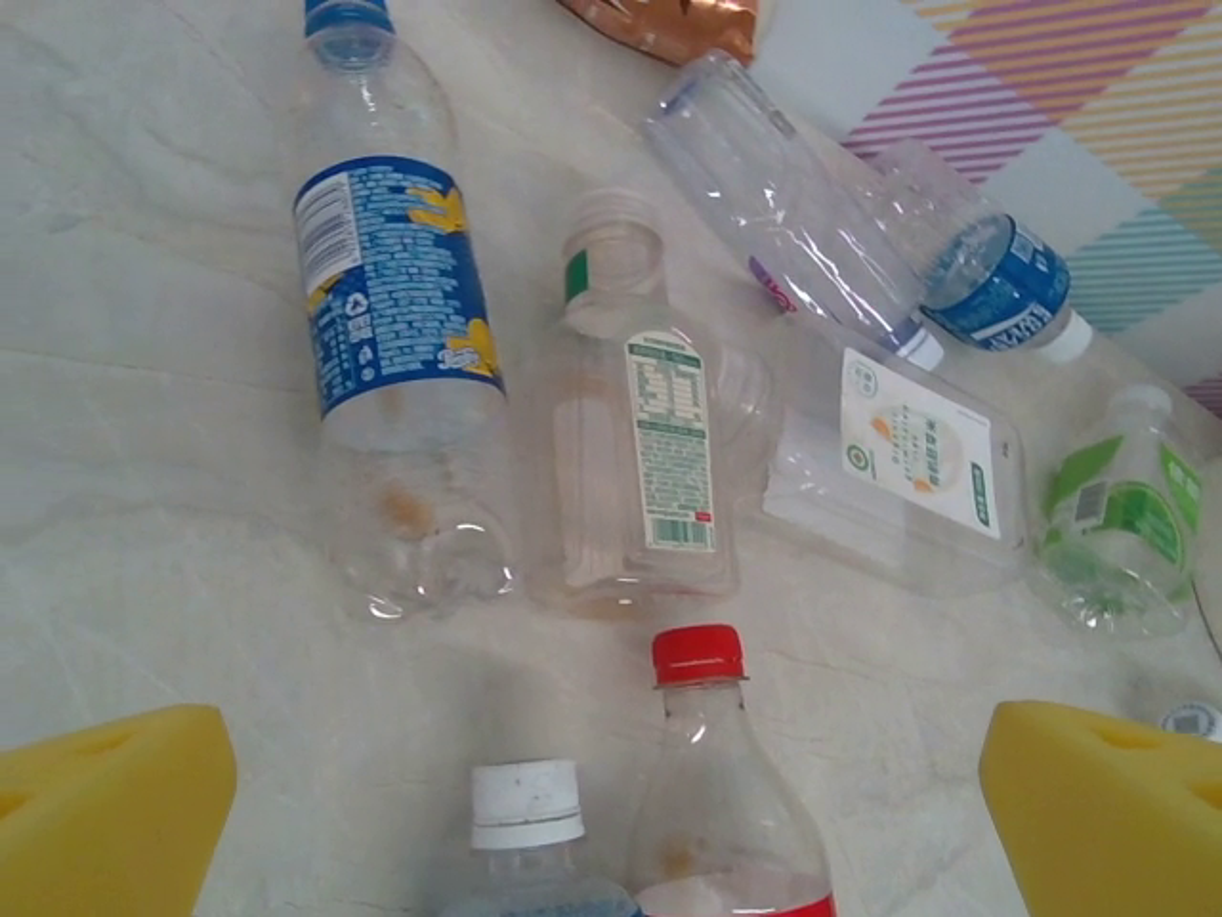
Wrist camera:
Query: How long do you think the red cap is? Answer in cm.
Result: Roughly 2.9cm
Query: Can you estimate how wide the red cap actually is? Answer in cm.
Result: Roughly 1.8cm
